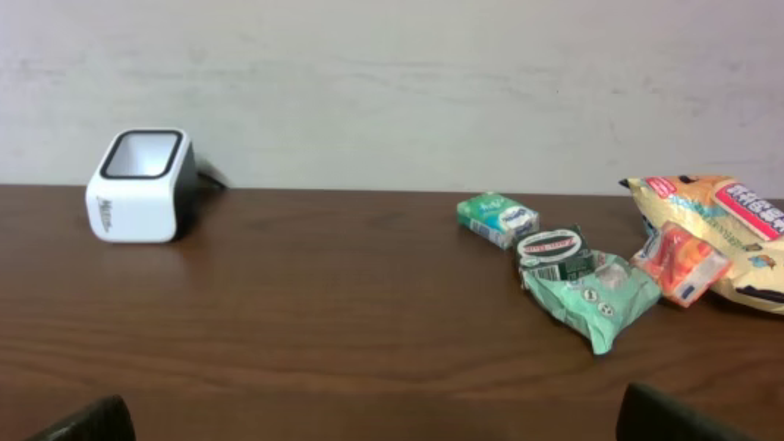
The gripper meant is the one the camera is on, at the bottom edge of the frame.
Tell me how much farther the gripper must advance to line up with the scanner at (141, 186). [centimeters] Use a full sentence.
Looking down the gripper's axis, the fingertips are behind the scanner at (141, 186) by 37.2 cm.
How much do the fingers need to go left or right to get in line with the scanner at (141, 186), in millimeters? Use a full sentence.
In the left-right direction, the scanner at (141, 186) is displaced from the claw by 220 mm to the left.
